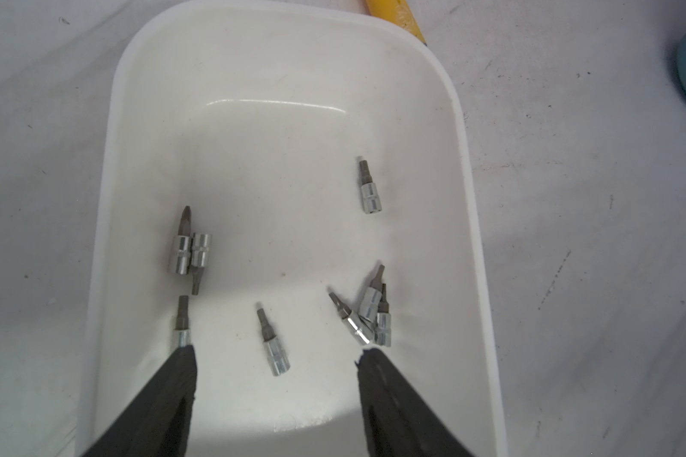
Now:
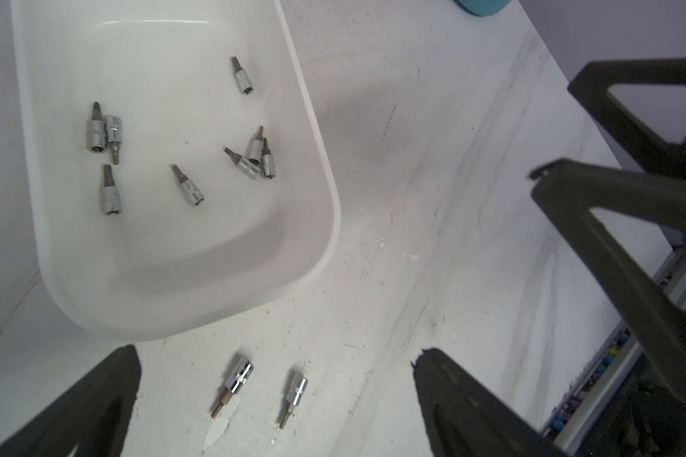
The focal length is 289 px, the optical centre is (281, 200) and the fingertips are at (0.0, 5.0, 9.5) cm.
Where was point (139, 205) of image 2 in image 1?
[212, 352]
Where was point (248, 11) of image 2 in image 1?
[400, 111]
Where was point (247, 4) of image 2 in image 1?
[403, 105]
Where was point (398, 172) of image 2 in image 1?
[559, 356]
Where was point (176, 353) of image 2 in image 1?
out of view
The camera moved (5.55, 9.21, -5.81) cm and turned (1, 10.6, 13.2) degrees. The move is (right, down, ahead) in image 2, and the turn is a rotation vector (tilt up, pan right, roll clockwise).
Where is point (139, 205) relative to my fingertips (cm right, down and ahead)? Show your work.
Match in image 1: (212, 352)
Lens distortion: small
Without the rotation = (212, 352) rotated by (-1, -10.6, -13.2) degrees = (192, 386)
Parallax in y = 386 - 205 = 181 px
Pixels from centre = 386 - 200 = 186 px
Depth = (focal length × move down - pixels from centre × move ahead) / parallax = (289 × 9.21 - 186 × (-5.81)) / 181 = (2661.69 - (-1080.66)) / 181 = 3742.35 / 181 = 20.7 cm
Right of the camera = (x - centre x) × depth / focal length = (139 - 281) × 20.7 / 289 = -10.2 cm
Down from the camera = (y - centre y) × depth / focal length = (205 - 200) × 20.7 / 289 = 0.4 cm
Offset = (right, down, depth) - fingertips = (-10.2, 0.4, 20.7) - (0.0, 5.0, 9.5) = (-10.2, -4.6, 11.2) cm
Between the fingers? no
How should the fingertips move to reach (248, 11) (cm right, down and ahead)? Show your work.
Match in image 1: (400, 111)
Lens distortion: small, but non-square pixels can throw off triangulation
Estimated depth ≈ 24.6 cm
Right of the camera ≈ -2.8 cm
Down from the camera ≈ -15.1 cm
Offset = (right, down, depth) - fingertips = (-2.8, -15.1, 24.6) - (0.0, 5.0, 9.5) = (-2.8, -20.1, 15.1) cm
Between the fingers? no
